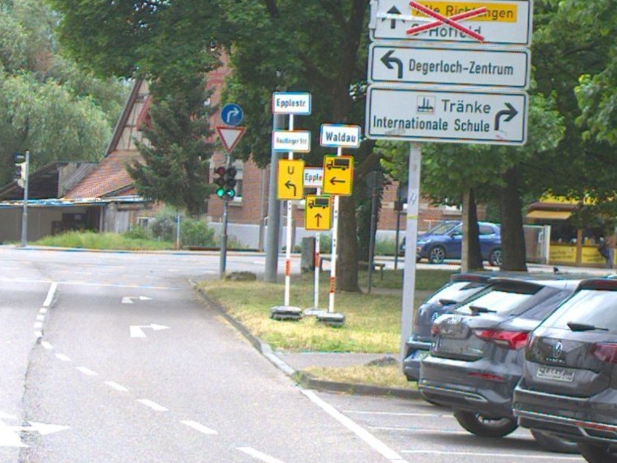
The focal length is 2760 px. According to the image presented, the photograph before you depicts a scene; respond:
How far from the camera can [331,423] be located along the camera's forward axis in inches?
931

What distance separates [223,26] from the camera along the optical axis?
5607cm

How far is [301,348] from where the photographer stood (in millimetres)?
37650

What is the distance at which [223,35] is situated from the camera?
2189 inches

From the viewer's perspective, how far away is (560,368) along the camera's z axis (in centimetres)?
1927

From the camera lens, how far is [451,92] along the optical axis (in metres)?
30.3

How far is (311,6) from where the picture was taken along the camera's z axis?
203 ft

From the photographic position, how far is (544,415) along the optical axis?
64.2 ft

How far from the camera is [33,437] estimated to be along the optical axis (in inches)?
861
